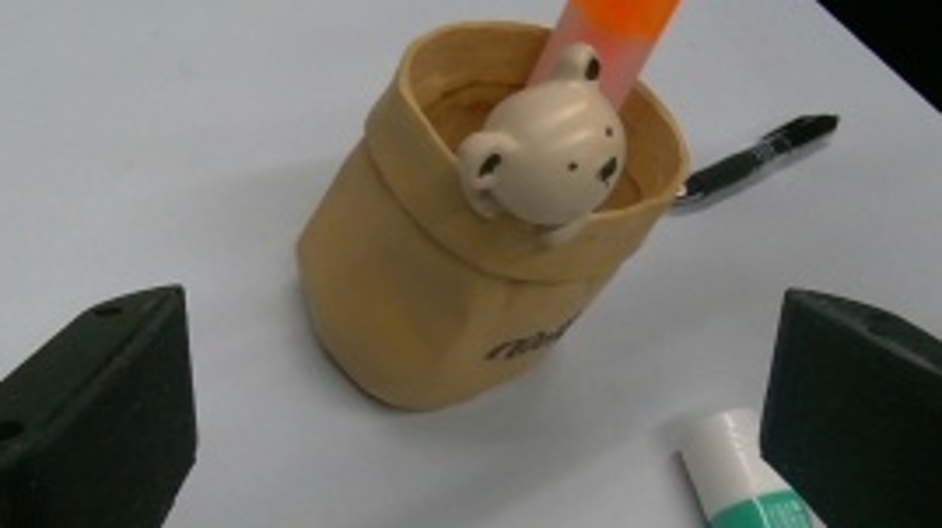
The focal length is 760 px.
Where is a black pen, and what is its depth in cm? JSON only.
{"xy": [803, 127], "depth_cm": 35.6}
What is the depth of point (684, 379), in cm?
25.3
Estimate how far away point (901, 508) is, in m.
0.084
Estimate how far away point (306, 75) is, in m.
0.278
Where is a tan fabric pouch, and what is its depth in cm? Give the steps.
Pixel: (449, 298)
Endpoints: (355, 151), (596, 293)
Apparent size = sqrt((596 - 355)**2 + (293 - 151)**2) = 280 px
Physical size ~ 6.8 cm
Distance = focal length * physical size / apparent size = 760 * 6.8 / 280 = 18.5 cm
